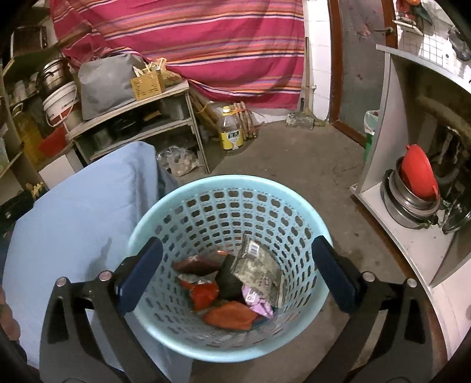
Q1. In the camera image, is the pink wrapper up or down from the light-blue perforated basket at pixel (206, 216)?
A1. down

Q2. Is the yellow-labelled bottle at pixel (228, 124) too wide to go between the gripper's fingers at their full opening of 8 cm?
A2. yep

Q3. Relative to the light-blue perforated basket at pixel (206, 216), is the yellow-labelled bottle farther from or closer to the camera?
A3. farther

